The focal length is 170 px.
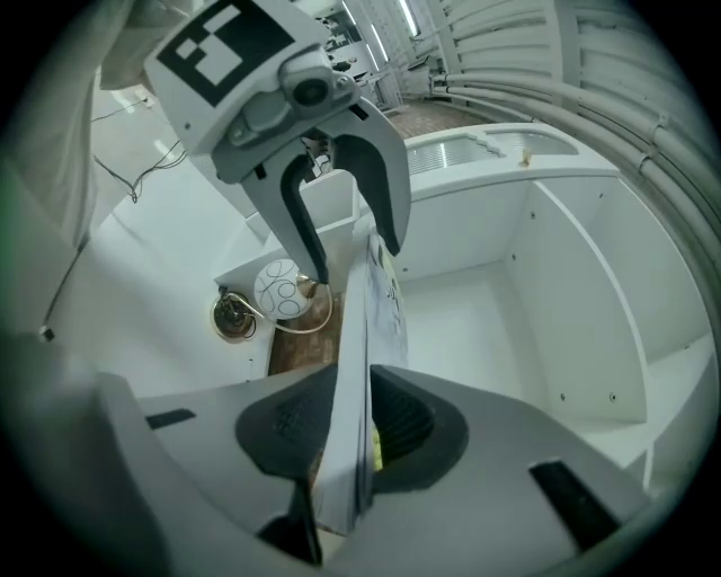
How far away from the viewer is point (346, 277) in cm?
44.3

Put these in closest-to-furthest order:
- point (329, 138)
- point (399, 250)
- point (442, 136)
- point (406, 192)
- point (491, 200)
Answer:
point (329, 138) < point (406, 192) < point (399, 250) < point (491, 200) < point (442, 136)

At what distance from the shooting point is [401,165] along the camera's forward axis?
101 mm

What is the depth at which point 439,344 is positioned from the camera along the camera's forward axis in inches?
13.93

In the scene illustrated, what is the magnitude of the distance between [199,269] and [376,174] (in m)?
0.573

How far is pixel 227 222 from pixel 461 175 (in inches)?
27.82

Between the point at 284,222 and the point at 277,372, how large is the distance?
0.599 m

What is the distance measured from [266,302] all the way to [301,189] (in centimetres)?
38.4

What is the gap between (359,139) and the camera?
90 millimetres

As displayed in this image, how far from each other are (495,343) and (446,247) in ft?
0.781

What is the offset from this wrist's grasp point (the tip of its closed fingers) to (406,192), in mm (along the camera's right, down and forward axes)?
(42, -118, 5)

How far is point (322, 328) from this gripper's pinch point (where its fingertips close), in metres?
0.475

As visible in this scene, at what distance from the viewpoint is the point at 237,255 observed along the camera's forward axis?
541 millimetres

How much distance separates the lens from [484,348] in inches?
12.11

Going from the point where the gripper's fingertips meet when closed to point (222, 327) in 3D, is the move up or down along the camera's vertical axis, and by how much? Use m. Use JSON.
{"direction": "down", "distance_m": 0.077}

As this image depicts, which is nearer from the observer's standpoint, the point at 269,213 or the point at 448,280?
the point at 269,213

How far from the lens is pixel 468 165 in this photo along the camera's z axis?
0.766 ft

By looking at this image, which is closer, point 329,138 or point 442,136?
point 329,138

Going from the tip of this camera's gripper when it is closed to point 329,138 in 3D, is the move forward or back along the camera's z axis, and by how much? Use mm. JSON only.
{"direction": "back", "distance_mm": 20}

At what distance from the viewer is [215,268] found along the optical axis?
0.459 metres

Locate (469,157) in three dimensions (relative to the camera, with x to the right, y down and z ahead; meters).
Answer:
(0.228, -0.257, 0.264)

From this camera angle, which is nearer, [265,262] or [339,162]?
[339,162]

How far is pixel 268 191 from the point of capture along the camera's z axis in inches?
3.77

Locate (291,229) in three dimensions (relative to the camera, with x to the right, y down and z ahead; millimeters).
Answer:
(-45, -37, 110)

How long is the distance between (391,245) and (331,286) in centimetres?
36.6

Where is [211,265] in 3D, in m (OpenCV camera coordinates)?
(-0.463, -0.057, 0.446)

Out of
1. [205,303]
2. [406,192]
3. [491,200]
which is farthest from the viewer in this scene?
[205,303]
